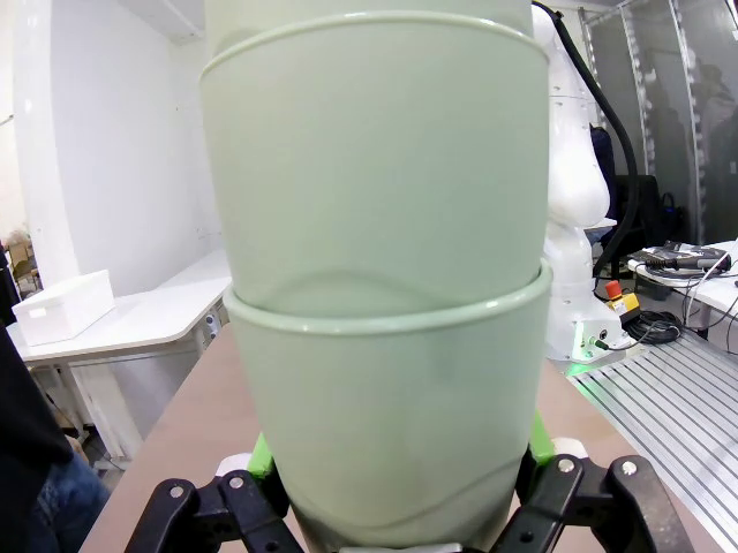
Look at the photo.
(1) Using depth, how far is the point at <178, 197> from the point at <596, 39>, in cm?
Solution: That's roughly 404.5 cm.
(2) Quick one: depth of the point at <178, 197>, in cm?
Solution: I'd say 294.5 cm.
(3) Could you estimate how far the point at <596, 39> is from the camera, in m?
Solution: 3.115 m, roughly.
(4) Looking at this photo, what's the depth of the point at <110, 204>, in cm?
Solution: I'd say 192.1 cm.
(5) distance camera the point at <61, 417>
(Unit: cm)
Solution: Approximately 204.1 cm.
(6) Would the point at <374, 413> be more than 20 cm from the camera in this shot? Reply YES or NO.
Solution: NO
